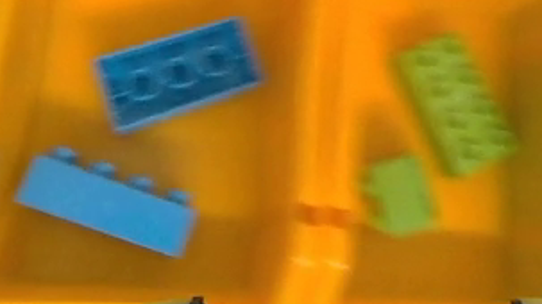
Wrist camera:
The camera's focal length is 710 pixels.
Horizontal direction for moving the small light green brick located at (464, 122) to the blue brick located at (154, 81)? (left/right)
Left.

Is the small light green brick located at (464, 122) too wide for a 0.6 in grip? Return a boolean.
True

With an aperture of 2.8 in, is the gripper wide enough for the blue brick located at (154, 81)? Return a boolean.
True

